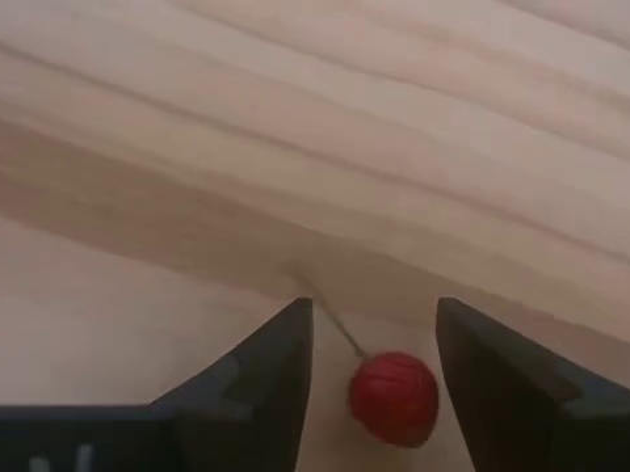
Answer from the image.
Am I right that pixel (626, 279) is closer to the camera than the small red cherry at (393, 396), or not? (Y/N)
N.

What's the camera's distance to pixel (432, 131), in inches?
5.6 inches.

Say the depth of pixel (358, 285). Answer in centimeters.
12.4 centimeters.

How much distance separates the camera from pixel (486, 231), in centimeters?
13.2 centimeters.

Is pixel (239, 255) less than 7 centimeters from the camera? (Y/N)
N.

